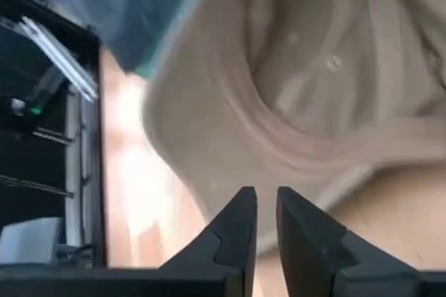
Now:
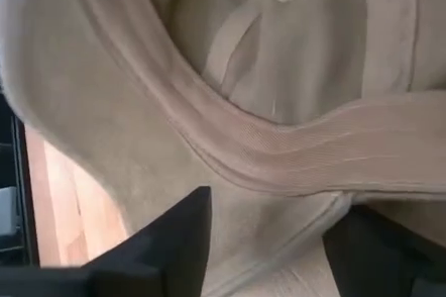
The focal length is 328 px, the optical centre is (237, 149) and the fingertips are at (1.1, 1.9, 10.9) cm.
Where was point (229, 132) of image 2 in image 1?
[292, 145]
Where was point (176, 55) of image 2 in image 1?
[258, 99]
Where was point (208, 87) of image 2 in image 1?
[278, 119]
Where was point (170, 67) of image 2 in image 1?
[254, 106]
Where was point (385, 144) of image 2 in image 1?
[385, 142]
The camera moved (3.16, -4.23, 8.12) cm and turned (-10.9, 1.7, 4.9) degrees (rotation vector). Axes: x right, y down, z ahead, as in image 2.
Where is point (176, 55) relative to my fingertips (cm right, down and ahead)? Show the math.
In image 1: (258, 99)
Lens distortion: small
With the camera's turn undone = (258, 99) rotated by (10.9, -1.7, -4.9) degrees = (242, 31)
Disparity in x = 242 − 176 = 66 px
Pixels from centre = 242 − 237 = 5 px
Depth = (focal length × move right − pixels from centre × move ahead) / disparity = (328 × 3.16 − 5 × 8.12) / 66 = (1036.48 − 40.6) / 66 = 995.88 / 66 = 15.1 cm
Right of the camera = (x − centre x) × depth / focal length = (176 − 237) × 15.1 / 328 = -2.8 cm
Down from the camera = (y − centre y) × depth / focal length = (55 − 149) × 15.1 / 328 = -4.3 cm
Offset = (right, down, depth) − fingertips = (-2.8, -4.3, 15.1) − (1.1, 1.9, 10.9) = (-3.9, -6.2, 4.2) cm
Is that point where the fingertips would close? no
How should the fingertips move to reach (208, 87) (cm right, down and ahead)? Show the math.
In image 1: (278, 119)
Lens distortion: small
With the camera's turn undone = (278, 119) rotated by (10.9, -1.7, -4.9) degrees = (264, 51)
Disparity in x = 264 − 208 = 56 px
Pixels from centre = 264 − 237 = 27 px
Depth = (focal length × move right − pixels from centre × move ahead) / disparity = (328 × 3.16 − 27 × 8.12) / 56 = (1036.48 − 219.24) / 56 = 817.24 / 56 = 14.6 cm
Right of the camera = (x − centre x) × depth / focal length = (208 − 237) × 14.6 / 328 = -1.3 cm
Down from the camera = (y − centre y) × depth / focal length = (87 − 149) × 14.6 / 328 = -2.8 cm
Offset = (right, down, depth) − fingertips = (-1.3, -2.8, 14.6) − (1.1, 1.9, 10.9) = (-2.4, -4.7, 3.7) cm
Is that point where the fingertips would close? no
